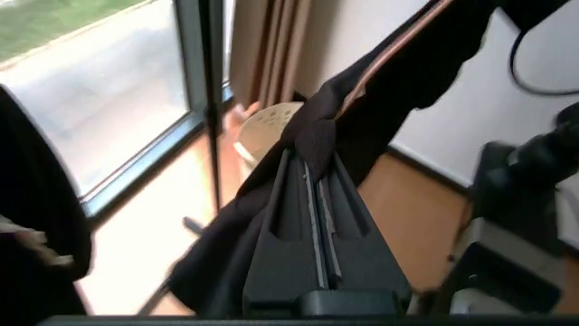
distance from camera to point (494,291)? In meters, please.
0.449
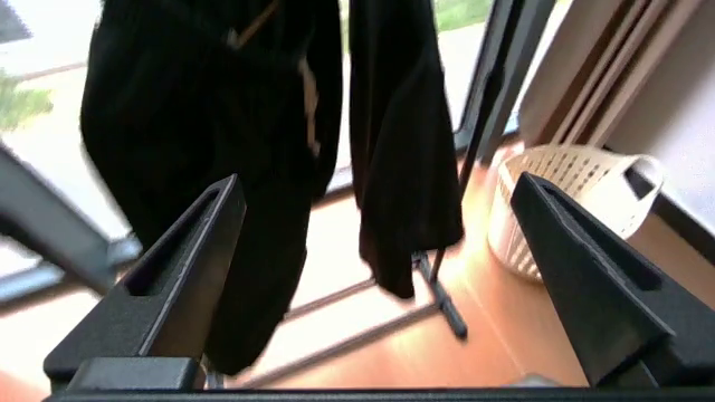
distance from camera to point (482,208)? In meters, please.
1.445
